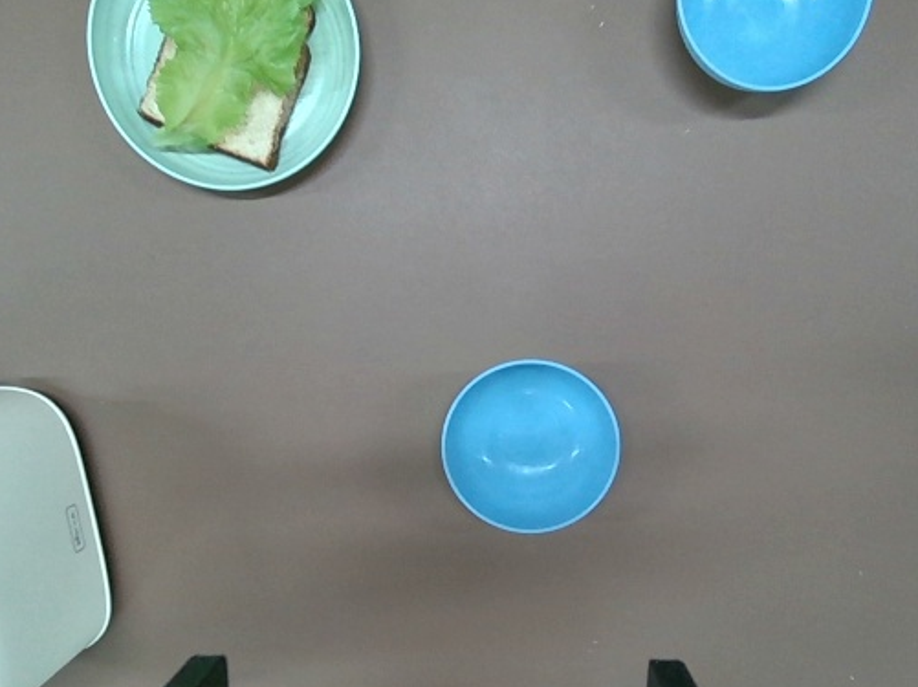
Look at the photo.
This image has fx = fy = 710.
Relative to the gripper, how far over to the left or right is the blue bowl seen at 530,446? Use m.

0.05 to the right

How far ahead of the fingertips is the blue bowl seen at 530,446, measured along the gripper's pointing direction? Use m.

0.41

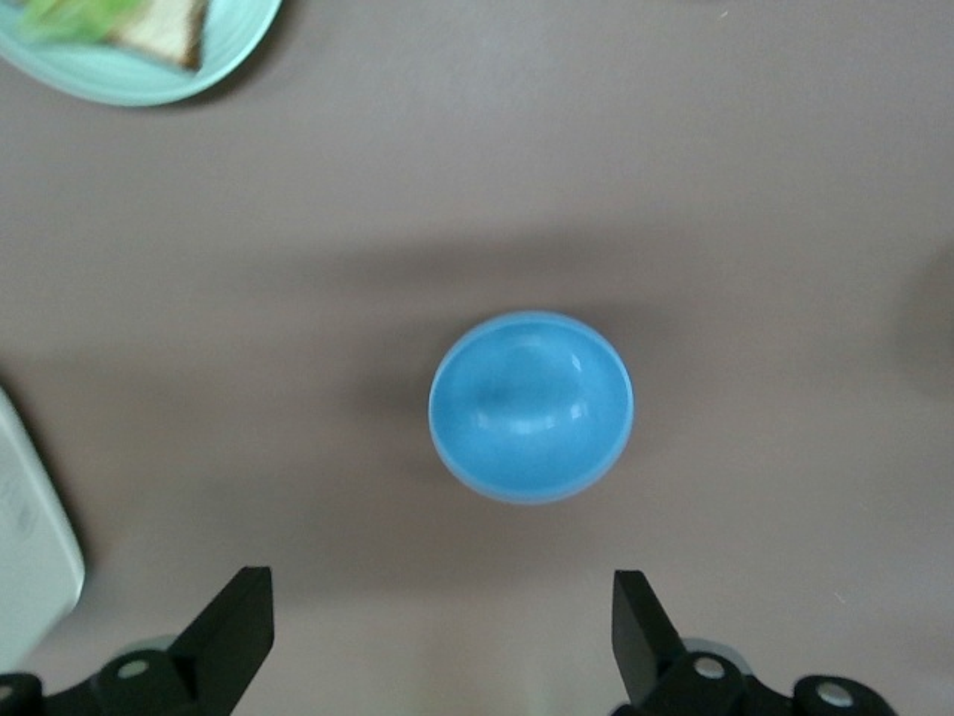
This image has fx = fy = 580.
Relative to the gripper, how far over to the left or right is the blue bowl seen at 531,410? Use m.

0.05 to the right

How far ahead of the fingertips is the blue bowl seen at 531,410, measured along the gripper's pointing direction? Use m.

0.26

